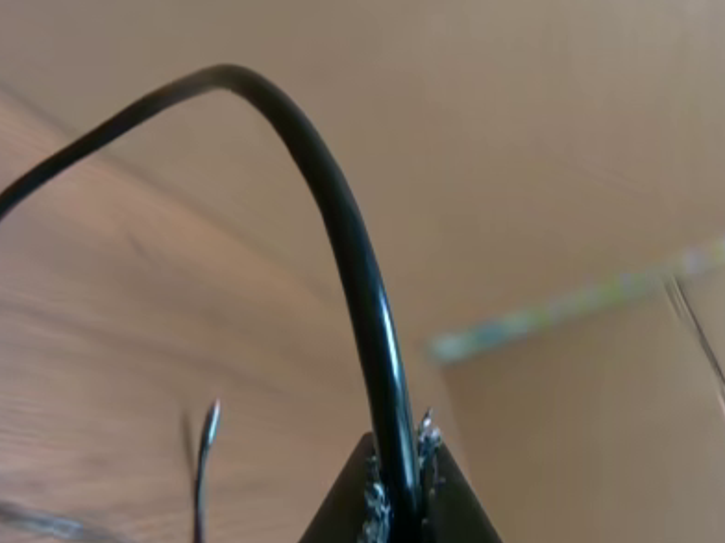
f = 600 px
the surface at (664, 276) z distance from camera (mm) ... 982
distance the surface at (620, 357) to the surface at (611, 501) (mm) ... 227
further back: the surface at (509, 422) or the surface at (294, 250) ... surface at (509, 422)
camera range to the surface at (516, 163) (mm) ... 654
the surface at (422, 460) vs the surface at (620, 357) nearer ... surface at (422, 460)
the surface at (611, 501) z-depth (mm) ... 917
